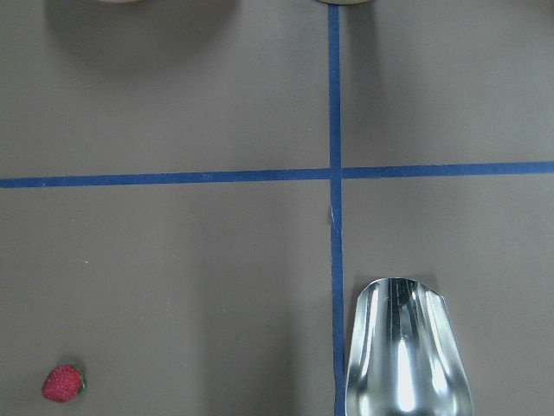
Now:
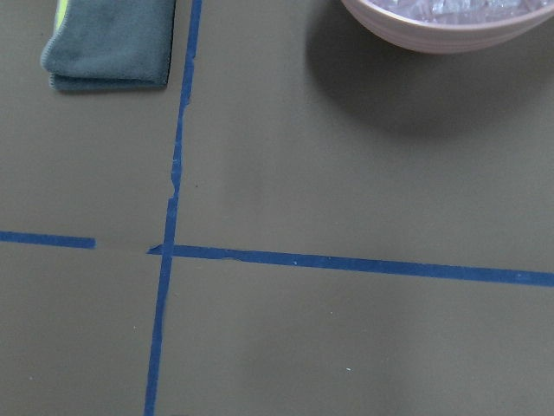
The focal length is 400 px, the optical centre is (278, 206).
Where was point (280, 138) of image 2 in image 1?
[28, 82]
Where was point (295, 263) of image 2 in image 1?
[44, 185]
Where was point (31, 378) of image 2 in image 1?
out of view
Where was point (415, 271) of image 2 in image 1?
[132, 181]
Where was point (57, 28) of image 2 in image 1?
out of view
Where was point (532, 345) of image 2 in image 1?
[215, 227]
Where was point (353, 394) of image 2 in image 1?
[91, 281]
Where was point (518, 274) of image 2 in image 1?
[205, 175]
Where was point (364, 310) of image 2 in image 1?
[97, 215]
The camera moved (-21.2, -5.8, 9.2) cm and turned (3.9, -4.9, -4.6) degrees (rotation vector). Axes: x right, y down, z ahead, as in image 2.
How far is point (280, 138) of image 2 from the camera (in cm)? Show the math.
In image 1: (28, 82)
Lens distortion: small
With the camera's turn undone = (28, 82) rotated by (-3.9, 4.9, 4.6) degrees = (86, 99)
Disparity in x = 86 − 280 = -194 px
Pixels from centre = 86 − 278 = -192 px
Depth = (focal length × move right − pixels from centre × move ahead) ÷ disparity = (400 × (-21.2) − (-192) × 9.2) ÷ (-194) = (-8480 − (-1766.4)) ÷ (-194) = -6713.6 ÷ (-194) = 34.6 cm
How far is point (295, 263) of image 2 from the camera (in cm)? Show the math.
In image 1: (44, 185)
Lens distortion: small
With the camera's turn undone = (44, 185) rotated by (-3.9, 4.9, 4.6) degrees = (90, 196)
Disparity in x = 90 − 295 = -205 px
Pixels from centre = 90 − 278 = -188 px
Depth = (focal length × move right − pixels from centre × move ahead) ÷ disparity = (400 × (-21.2) − (-188) × 9.2) ÷ (-205) = (-8480 − (-1729.6)) ÷ (-205) = -6750.4 ÷ (-205) = 32.9 cm
